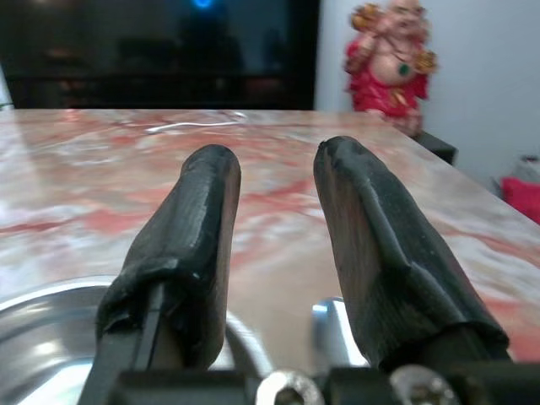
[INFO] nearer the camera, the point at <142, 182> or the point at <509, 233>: the point at <509, 233>
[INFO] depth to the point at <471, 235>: 33.2 cm
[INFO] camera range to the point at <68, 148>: 55.6 cm
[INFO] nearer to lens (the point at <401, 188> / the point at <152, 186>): the point at <401, 188>
